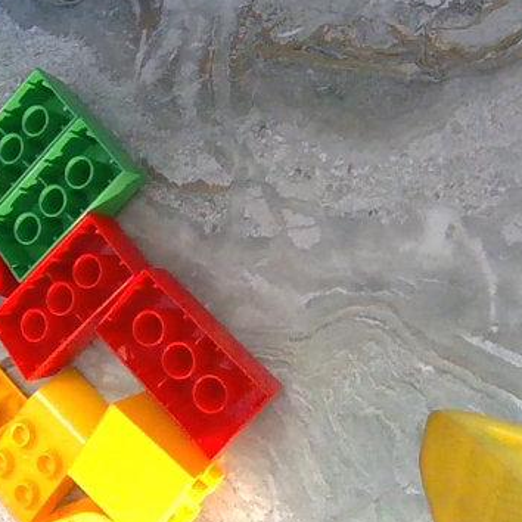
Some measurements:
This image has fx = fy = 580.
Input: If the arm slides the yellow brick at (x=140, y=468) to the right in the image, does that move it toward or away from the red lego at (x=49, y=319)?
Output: Away from.
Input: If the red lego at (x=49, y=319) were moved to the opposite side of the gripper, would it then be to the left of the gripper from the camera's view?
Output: No.
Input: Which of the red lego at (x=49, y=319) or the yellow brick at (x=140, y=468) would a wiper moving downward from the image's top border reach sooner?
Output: The red lego.
